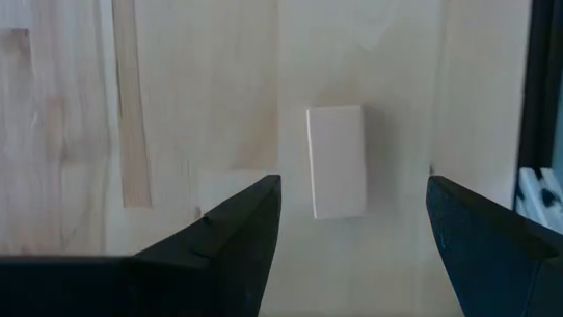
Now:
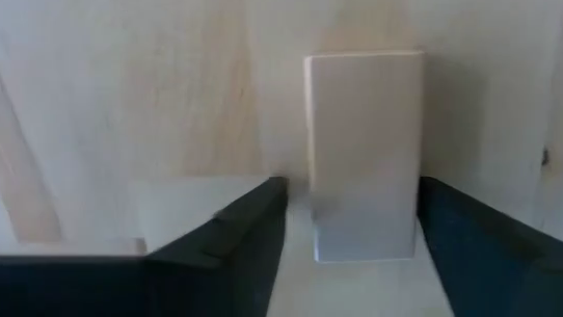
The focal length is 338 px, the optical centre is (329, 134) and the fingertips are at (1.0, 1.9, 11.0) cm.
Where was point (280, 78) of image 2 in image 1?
[293, 119]
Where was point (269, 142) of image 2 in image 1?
[285, 154]
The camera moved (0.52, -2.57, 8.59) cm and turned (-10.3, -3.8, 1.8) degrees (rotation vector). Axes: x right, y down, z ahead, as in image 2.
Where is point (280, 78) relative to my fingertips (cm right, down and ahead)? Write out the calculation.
Match in image 1: (293, 119)
Lens distortion: small
Without the rotation = (293, 119) rotated by (10.3, 3.8, -1.8) degrees = (314, 58)
Shift in x = 314 - 280 = 34 px
Pixels from centre = 314 - 329 = -15 px
Depth = (focal length · move right - pixels from centre · move ahead) / shift = (338 · 0.52 - (-15) · 8.59) / 34 = (175.76 - (-128.85)) / 34 = 304.61 / 34 = 9.0 cm
Right of the camera = (x - centre x) · depth / focal length = (280 - 329) · 9.0 / 338 = -1.3 cm
Down from the camera = (y - centre y) · depth / focal length = (78 - 134) · 9.0 / 338 = -1.5 cm
Offset = (right, down, depth) - fingertips = (-1.3, -1.5, 9.0) - (1.0, 1.9, 11.0) = (-2.3, -3.4, -2.0) cm
If I closed now, would that point be between the fingertips? no
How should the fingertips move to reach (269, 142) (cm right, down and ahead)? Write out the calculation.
Match in image 1: (285, 154)
Lens distortion: small
Without the rotation = (285, 154) rotated by (10.3, 3.8, -1.8) degrees = (307, 94)
Shift in y = 94 - 142 = -48 px
Pixels from centre = 94 - 134 = -40 px
Depth = (focal length · move down - pixels from centre · move ahead) / shift = (338 · (-2.57) - (-40) · 8.59) / (-48) = (-868.66 - (-343.6)) / (-48) = -525.06 / (-48) = 10.9 cm
Right of the camera = (x - centre x) · depth / focal length = (269 - 329) · 10.9 / 338 = -1.9 cm
Down from the camera = (y - centre y) · depth / focal length = (142 - 134) · 10.9 / 338 = 0.3 cm
Offset = (right, down, depth) - fingertips = (-1.9, 0.3, 10.9) - (1.0, 1.9, 11.0) = (-2.9, -1.6, -0.1) cm
If I closed now, would that point be between the fingertips? maybe
